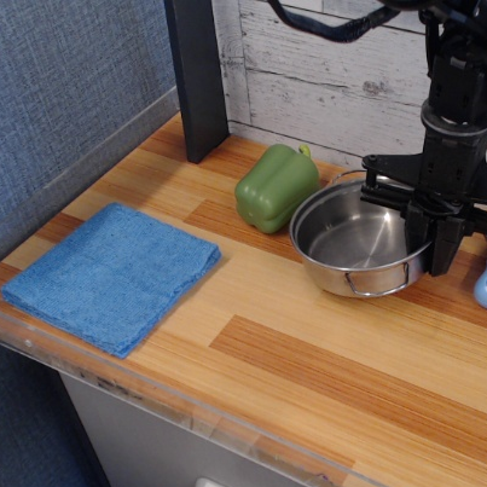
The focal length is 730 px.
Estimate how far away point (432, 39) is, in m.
0.372
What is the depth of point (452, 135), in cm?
38.3
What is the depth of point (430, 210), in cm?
44.1
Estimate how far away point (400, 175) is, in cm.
42.8
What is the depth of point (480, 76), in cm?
36.1
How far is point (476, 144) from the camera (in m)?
0.393
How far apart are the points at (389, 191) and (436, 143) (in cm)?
5.6
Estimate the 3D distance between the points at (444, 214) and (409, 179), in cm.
3.2
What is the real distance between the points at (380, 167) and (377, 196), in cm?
2.2
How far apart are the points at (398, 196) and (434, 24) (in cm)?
10.9
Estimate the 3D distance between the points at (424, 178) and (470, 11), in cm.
11.4
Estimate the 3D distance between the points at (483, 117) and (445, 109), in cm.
2.1
